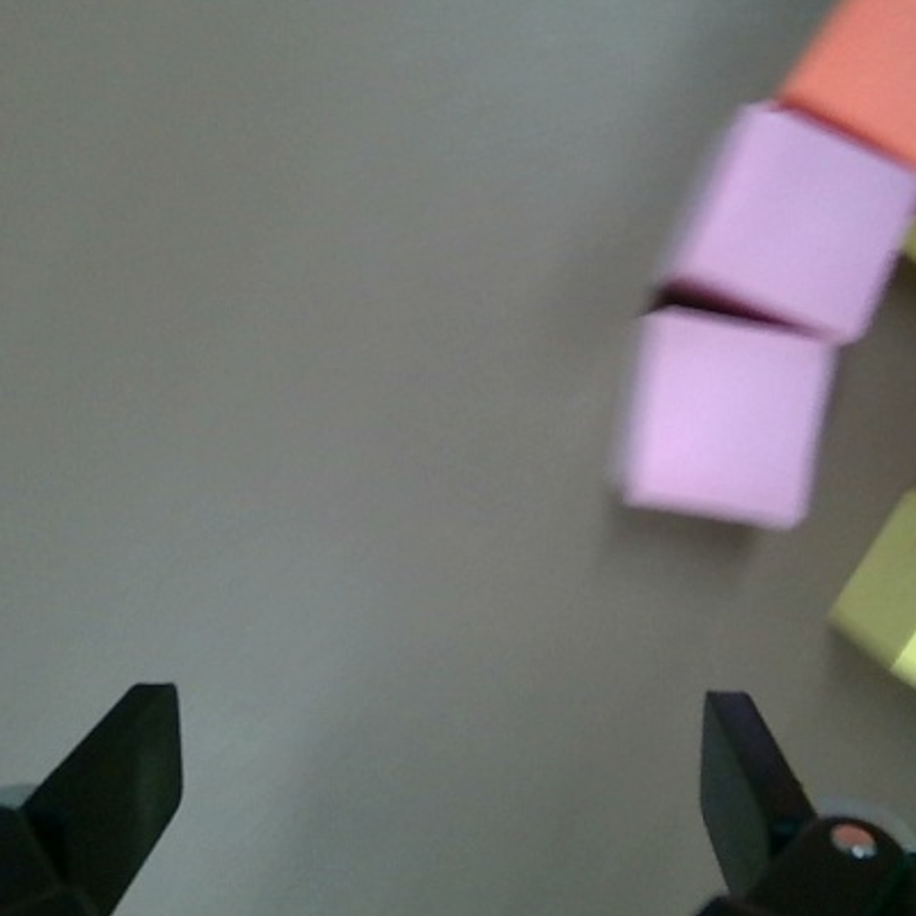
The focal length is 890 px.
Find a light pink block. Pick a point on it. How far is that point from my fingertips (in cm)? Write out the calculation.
Where the fingertips would meet: pixel (443, 737), depth ≈ 16.4 cm
Light pink block: pixel (729, 401), depth ≈ 29.1 cm
Forward = object depth - fingertip depth = 29.1 - 16.4 = 12.7 cm
Right of the fingertips ≈ 8.6 cm
Down from the fingertips ≈ -6.2 cm
Straight-line distance = sqrt(forward^2 + right^2 + down^2) = sqrt(12.7^2 + 8.6^2 + (-6.2)^2) = 16.5 cm
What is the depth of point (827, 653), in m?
0.353
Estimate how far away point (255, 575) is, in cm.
36.1
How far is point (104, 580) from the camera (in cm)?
36.3
